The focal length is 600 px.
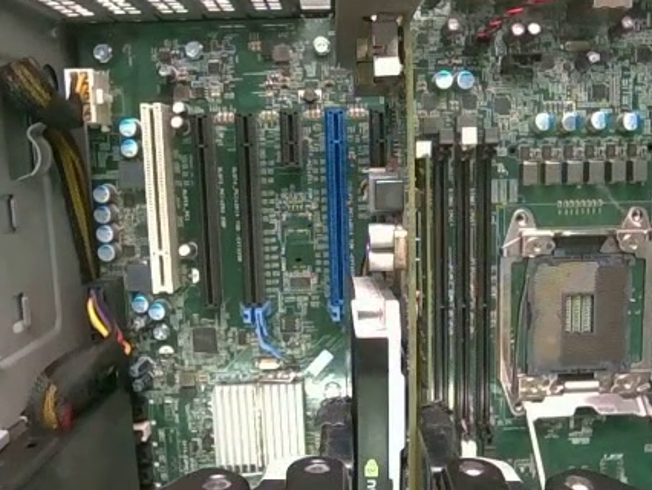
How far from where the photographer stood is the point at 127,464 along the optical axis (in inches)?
10.80

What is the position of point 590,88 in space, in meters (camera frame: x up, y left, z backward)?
(0.074, -0.124, -0.276)

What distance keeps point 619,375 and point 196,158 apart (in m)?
0.23

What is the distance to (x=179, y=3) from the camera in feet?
0.81

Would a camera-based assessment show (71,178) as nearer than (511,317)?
Yes

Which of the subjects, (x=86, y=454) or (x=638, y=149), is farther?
(x=638, y=149)

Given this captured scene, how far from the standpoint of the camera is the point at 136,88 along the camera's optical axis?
0.920 feet

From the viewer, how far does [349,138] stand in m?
0.28

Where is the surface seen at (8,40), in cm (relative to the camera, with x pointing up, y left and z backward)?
(7.8, 12.0, -23.1)

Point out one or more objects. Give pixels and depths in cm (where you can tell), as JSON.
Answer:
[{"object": "green motherboard", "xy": [227, 74], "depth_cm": 27.9}, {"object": "gpu", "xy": [377, 371]}]

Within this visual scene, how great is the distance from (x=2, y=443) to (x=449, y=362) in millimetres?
191

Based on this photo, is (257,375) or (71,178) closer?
(71,178)

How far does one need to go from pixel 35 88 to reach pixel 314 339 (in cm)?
16.1

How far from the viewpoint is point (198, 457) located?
30.3cm

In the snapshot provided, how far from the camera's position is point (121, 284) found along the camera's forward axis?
0.29m

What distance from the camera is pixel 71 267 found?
28.0cm

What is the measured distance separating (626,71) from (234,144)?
186 mm

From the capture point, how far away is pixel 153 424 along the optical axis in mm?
303
